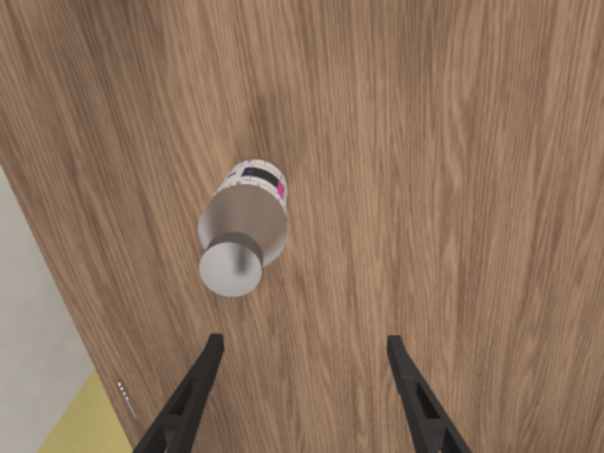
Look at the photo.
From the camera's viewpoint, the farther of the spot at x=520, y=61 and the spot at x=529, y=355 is the spot at x=529, y=355.
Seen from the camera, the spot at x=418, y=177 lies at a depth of 309 millimetres.
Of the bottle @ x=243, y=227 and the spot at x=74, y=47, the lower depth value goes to the bottle @ x=243, y=227.
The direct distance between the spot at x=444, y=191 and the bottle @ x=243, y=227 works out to 211 millimetres.
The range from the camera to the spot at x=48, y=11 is 252 millimetres.
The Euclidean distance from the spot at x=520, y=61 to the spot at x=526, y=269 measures 196 millimetres.
